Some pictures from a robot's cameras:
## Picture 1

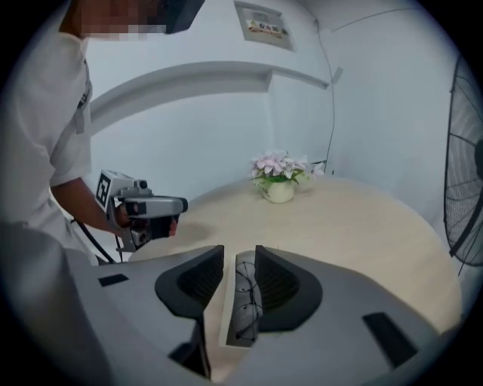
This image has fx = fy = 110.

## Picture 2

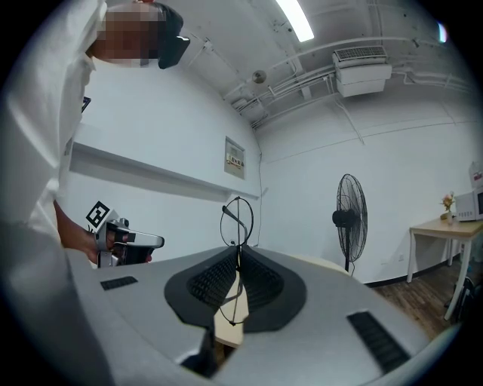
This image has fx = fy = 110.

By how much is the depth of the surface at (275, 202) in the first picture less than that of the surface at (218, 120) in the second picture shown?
42.4 inches
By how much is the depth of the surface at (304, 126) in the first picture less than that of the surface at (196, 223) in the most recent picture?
11.8 inches
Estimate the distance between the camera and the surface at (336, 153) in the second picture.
55.6 inches
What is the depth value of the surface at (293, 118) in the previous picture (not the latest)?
31.2 inches
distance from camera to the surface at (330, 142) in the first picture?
38.3 inches
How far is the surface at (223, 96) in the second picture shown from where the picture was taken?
64.1 inches
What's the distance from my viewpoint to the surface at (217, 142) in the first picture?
30.6 inches
